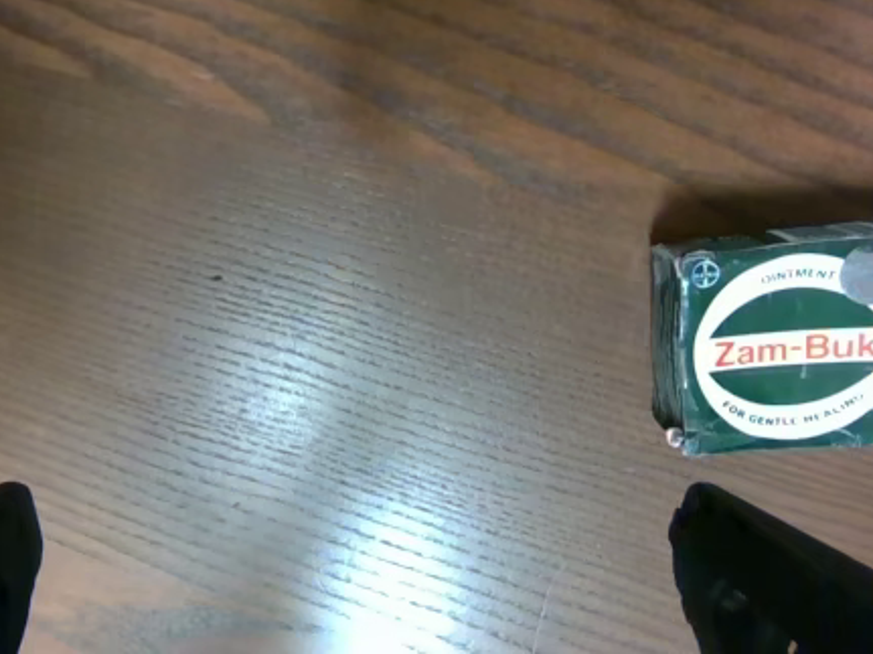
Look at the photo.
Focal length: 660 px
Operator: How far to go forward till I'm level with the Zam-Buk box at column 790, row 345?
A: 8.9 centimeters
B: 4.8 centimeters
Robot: A
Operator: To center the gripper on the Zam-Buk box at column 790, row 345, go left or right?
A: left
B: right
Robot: B
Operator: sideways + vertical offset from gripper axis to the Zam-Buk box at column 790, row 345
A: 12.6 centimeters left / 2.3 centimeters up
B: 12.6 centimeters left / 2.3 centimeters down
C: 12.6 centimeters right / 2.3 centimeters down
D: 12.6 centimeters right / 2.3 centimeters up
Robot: C
